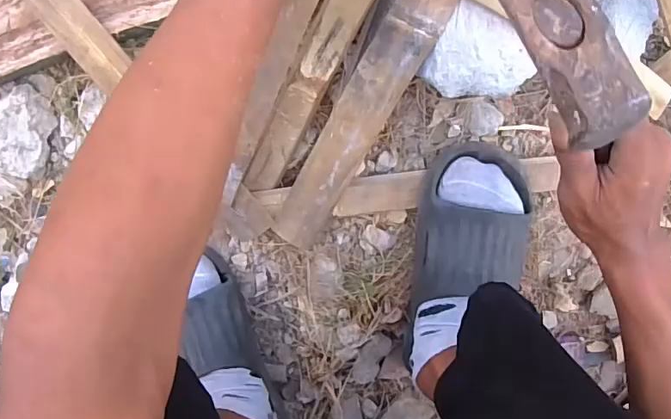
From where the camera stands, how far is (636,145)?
9.25 inches

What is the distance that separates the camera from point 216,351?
0.49m

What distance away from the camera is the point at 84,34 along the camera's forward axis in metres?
0.37

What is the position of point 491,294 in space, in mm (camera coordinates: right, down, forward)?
(116, 62, 376)

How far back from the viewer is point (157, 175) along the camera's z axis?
18.6cm

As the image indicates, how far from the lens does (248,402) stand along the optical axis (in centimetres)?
48.0

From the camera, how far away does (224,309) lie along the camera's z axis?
498mm

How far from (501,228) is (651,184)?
212mm

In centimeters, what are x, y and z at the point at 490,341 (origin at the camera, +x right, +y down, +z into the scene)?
(11.0, 9.1, 35.2)

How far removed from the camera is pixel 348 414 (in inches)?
23.42

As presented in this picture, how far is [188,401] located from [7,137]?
0.971 ft

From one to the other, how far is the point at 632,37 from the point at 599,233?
0.25 metres

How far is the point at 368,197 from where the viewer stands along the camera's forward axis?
484mm

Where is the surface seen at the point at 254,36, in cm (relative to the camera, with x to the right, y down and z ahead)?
(-3.6, -8.0, 23.1)

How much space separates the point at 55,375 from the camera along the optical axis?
0.14m
